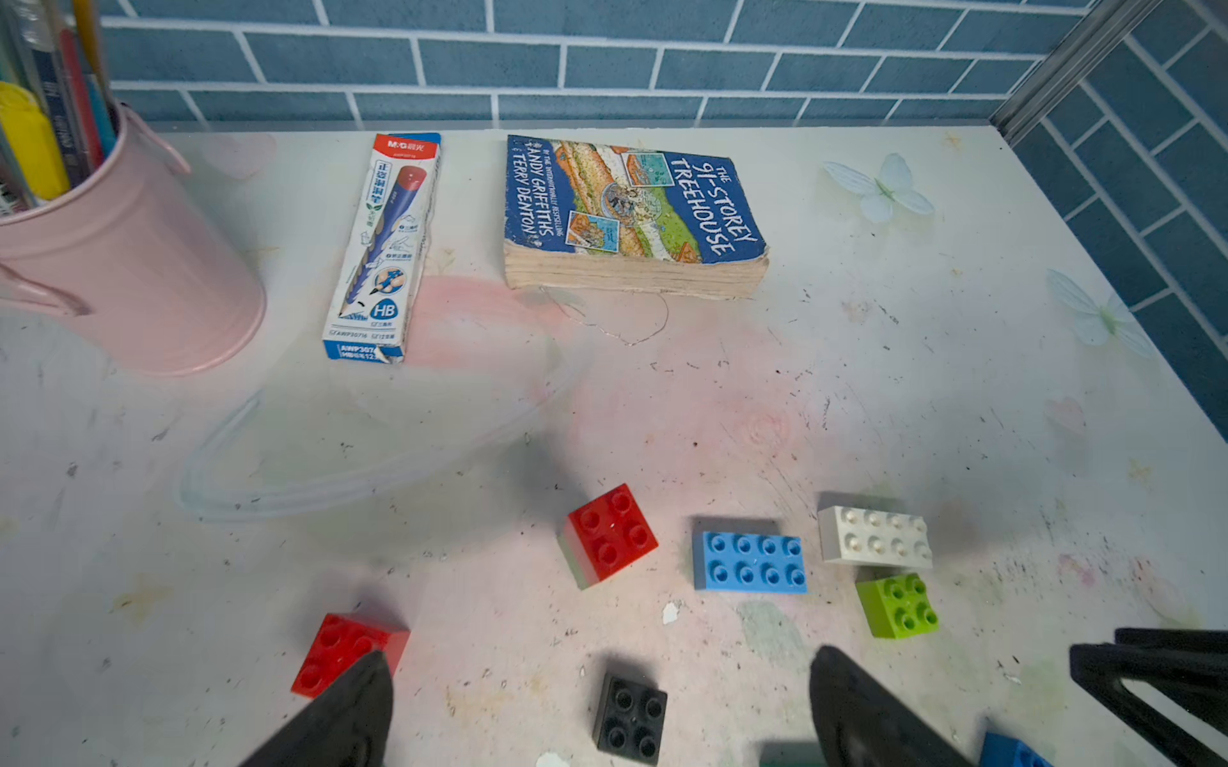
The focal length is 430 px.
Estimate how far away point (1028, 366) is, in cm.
38.2
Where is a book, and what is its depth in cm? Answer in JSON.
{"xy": [620, 216], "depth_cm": 33.0}
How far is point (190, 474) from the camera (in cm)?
25.2
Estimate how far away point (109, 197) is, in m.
0.191
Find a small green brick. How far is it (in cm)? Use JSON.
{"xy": [902, 616], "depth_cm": 25.7}
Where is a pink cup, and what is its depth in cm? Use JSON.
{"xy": [117, 259], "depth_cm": 20.4}
